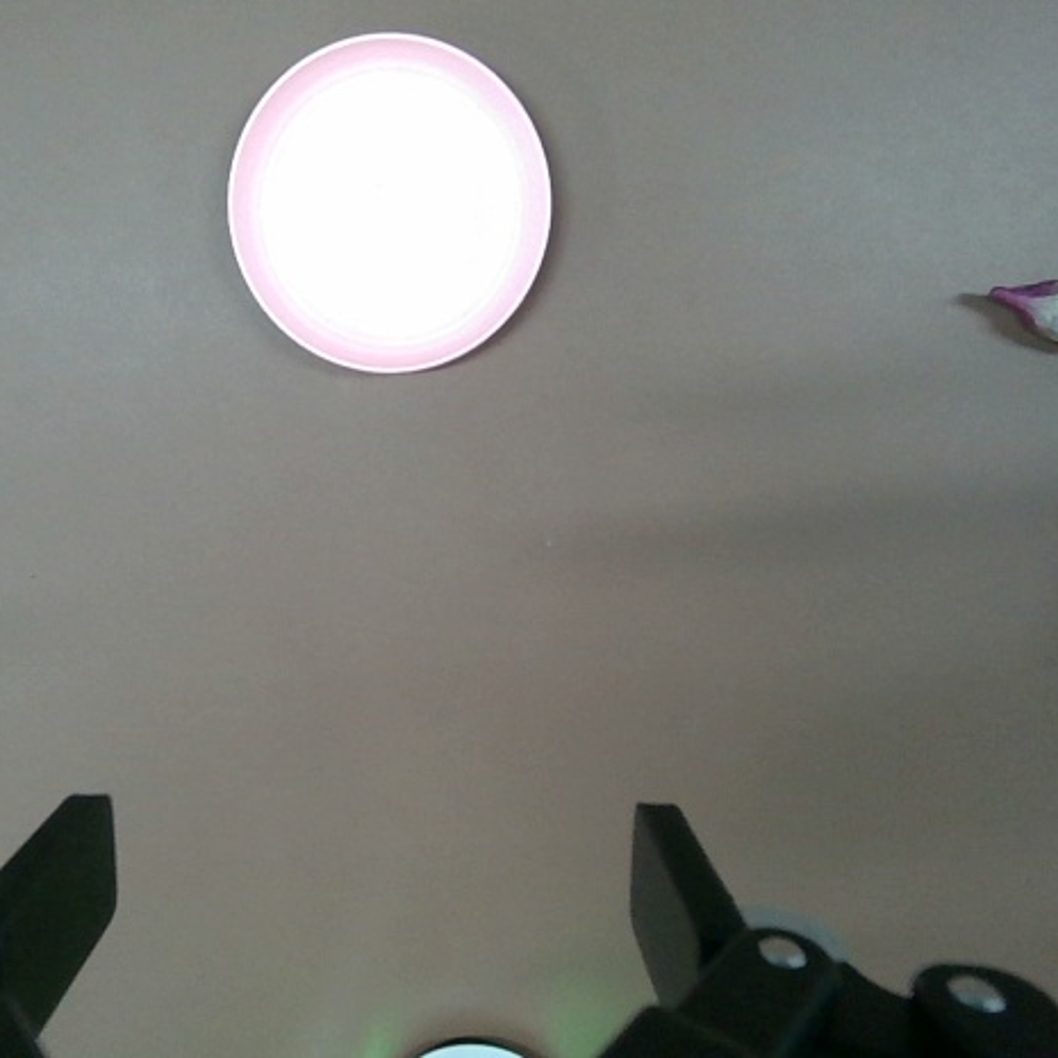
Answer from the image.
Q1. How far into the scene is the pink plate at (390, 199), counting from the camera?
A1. 55.0 centimeters

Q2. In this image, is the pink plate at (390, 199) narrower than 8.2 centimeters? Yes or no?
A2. No

